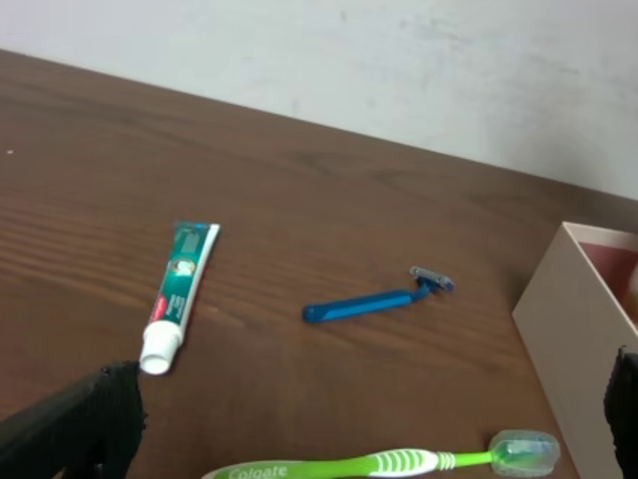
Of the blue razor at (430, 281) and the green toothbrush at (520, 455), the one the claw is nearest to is the green toothbrush.
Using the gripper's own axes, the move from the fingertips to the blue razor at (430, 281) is 5.2 cm to the right, 15.0 cm down and 25.5 cm forward.
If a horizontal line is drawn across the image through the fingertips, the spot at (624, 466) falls below it.
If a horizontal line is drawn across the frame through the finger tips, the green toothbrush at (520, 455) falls below it.
